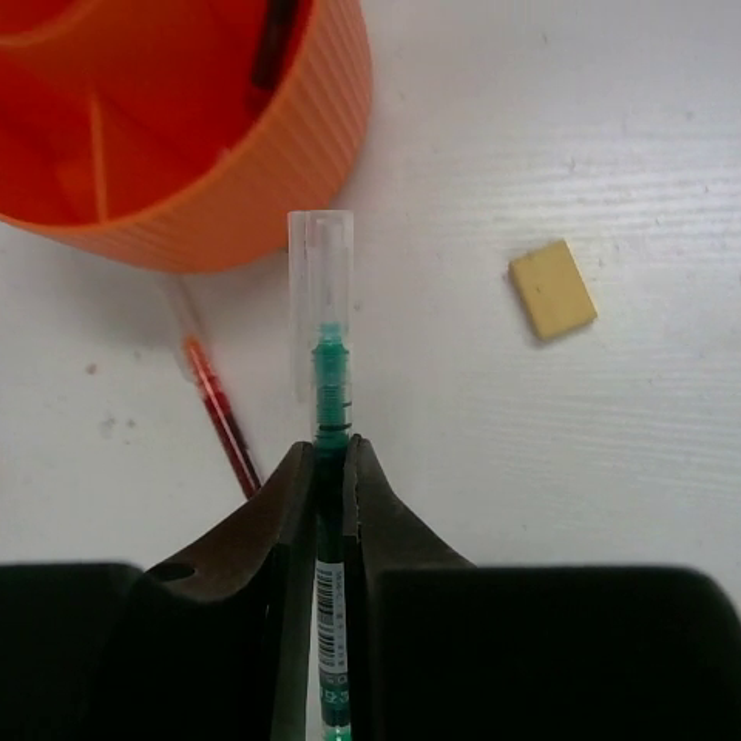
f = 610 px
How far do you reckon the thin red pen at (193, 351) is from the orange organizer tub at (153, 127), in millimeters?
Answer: 96 mm
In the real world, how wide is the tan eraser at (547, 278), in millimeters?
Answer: 23 mm
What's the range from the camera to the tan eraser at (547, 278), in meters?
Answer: 0.229 m
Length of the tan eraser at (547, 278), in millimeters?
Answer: 32 mm
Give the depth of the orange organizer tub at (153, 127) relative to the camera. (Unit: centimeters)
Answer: 20.0 cm
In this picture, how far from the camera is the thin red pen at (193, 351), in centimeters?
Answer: 26.3 cm
